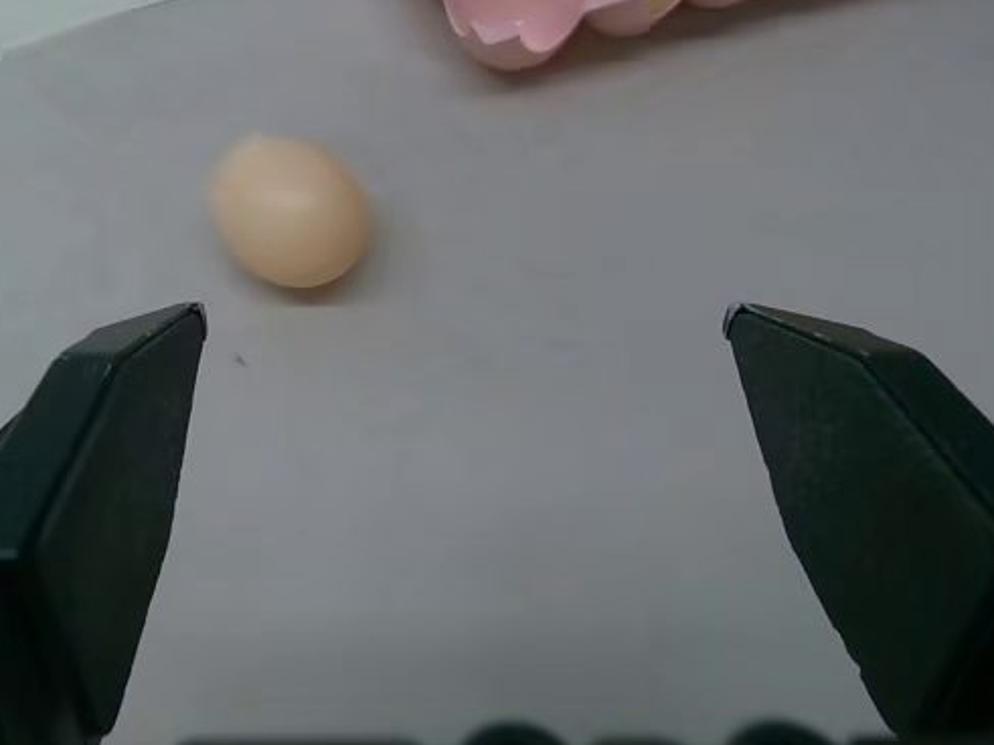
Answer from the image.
**Edge to edge, how wide is the loose egg?**
Probably around 4.8cm.

